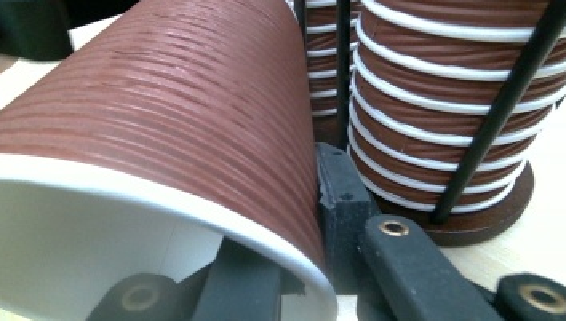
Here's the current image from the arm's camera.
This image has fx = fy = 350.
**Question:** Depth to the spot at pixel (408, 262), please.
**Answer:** The camera is 62 mm from the spot at pixel (408, 262).

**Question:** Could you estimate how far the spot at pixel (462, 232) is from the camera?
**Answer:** The depth is 164 mm.

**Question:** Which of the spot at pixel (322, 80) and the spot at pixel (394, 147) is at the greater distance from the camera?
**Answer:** Farther: the spot at pixel (322, 80)

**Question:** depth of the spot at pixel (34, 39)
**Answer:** It's roughly 107 mm from the lens.

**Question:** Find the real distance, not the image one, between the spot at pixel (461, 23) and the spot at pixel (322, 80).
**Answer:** 110 mm

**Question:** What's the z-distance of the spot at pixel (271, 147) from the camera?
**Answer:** Estimated at 73 mm.

